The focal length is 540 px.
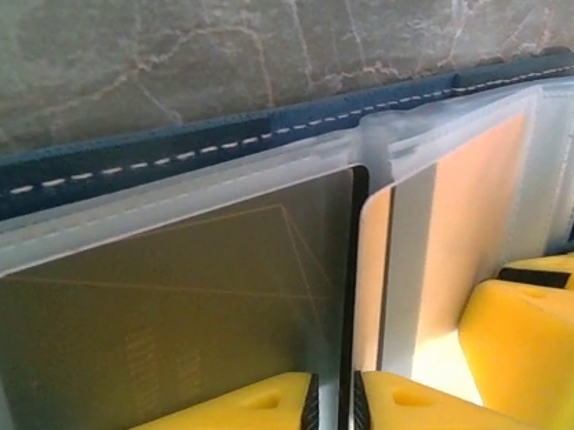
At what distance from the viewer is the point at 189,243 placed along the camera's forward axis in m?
0.071

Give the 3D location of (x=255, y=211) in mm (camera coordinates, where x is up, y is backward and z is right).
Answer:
(1, -75, -4)

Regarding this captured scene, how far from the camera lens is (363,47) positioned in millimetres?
84

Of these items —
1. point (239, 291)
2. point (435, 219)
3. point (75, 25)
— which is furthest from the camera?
point (435, 219)

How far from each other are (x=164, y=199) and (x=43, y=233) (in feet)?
0.045

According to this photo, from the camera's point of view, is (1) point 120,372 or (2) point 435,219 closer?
(1) point 120,372

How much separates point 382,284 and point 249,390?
31 millimetres

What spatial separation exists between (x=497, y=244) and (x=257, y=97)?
7.4 centimetres

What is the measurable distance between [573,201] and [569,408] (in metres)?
0.057

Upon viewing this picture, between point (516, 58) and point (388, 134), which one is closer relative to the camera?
point (388, 134)

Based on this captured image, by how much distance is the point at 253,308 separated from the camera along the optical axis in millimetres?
81

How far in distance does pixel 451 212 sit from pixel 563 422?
0.041m

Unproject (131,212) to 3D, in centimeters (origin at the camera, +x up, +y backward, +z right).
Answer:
(0.0, -6.5, -1.8)

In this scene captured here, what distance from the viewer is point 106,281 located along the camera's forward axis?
66 mm

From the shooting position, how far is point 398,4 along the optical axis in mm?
85

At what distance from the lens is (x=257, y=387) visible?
0.084 metres

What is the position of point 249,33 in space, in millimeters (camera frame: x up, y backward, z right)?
(24, -71, -5)

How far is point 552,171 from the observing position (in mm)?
120

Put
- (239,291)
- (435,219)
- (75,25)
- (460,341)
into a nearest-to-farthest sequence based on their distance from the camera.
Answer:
(75,25) < (239,291) < (435,219) < (460,341)

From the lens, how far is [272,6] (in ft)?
0.236

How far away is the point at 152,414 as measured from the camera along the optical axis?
7.7 centimetres

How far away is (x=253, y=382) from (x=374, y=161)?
0.040 meters

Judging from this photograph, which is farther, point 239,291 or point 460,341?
point 460,341
